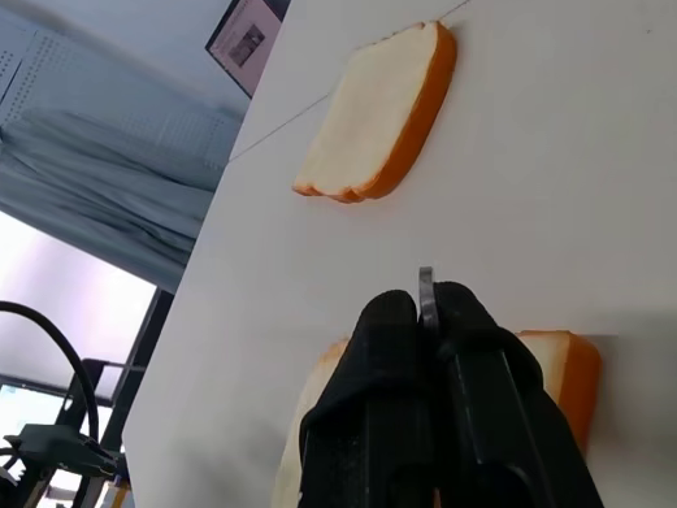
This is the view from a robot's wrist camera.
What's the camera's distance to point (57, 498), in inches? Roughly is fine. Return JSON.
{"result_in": 10}
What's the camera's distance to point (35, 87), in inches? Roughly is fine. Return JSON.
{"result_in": 53}
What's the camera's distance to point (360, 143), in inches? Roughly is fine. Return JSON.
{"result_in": 11}
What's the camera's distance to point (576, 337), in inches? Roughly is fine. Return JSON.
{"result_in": 5}
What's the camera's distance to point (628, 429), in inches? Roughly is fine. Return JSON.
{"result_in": 4}
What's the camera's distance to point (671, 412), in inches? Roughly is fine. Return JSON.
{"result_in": 4}
